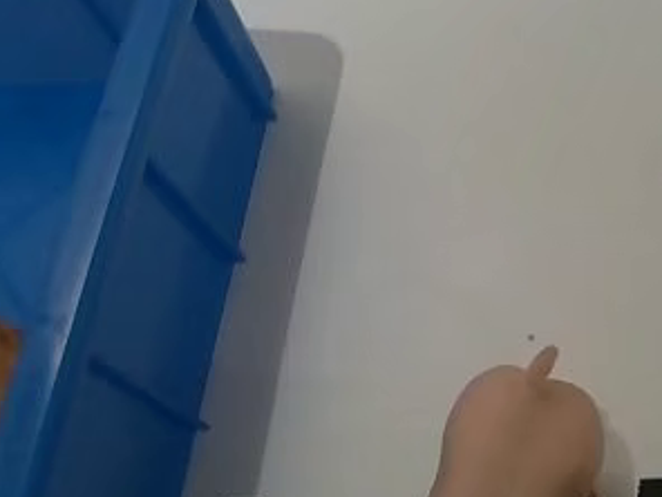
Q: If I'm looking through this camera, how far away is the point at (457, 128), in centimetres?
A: 25.2
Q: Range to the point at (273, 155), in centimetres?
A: 26.5
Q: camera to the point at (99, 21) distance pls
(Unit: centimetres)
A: 26.3
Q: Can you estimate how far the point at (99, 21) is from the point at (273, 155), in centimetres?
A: 6.2
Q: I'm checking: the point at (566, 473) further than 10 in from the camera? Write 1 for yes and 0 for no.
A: 0
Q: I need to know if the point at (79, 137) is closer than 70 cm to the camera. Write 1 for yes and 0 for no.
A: 1
